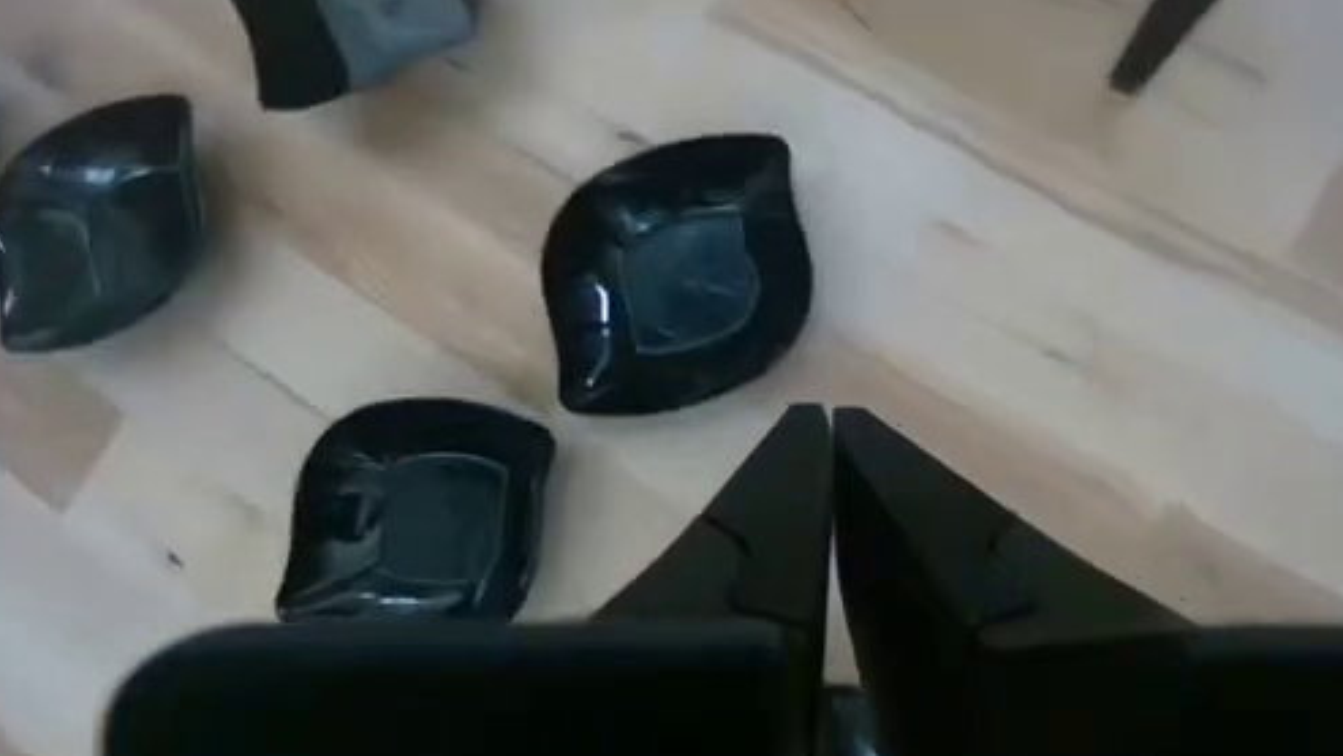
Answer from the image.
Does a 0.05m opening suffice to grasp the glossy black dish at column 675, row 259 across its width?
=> no
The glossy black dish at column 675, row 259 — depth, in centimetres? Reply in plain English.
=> In this image, the depth of the glossy black dish at column 675, row 259 is roughly 29.0cm.
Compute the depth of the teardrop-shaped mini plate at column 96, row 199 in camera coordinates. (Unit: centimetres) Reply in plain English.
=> The teardrop-shaped mini plate at column 96, row 199 appears at a camera distance of 32.4cm.
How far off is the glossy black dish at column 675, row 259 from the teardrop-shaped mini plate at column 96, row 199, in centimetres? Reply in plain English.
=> The glossy black dish at column 675, row 259 lies at a distance from the teardrop-shaped mini plate at column 96, row 199 of about 22.1cm.
